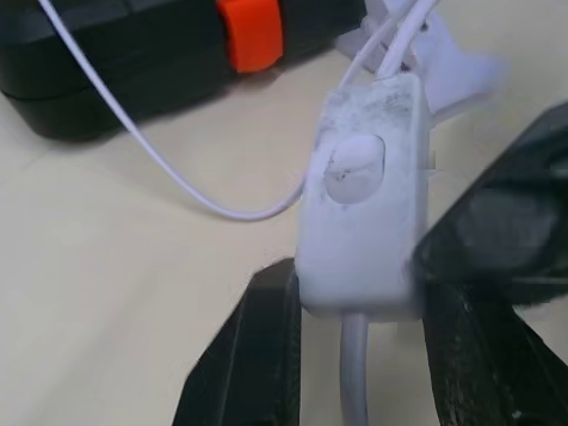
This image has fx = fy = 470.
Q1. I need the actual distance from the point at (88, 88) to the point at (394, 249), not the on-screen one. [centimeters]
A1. 16.7

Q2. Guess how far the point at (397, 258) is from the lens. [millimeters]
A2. 84

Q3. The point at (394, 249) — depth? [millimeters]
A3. 85

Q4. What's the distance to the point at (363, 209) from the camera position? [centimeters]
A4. 9.1

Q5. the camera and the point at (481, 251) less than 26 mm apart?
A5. no

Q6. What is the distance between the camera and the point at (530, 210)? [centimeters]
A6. 6.3

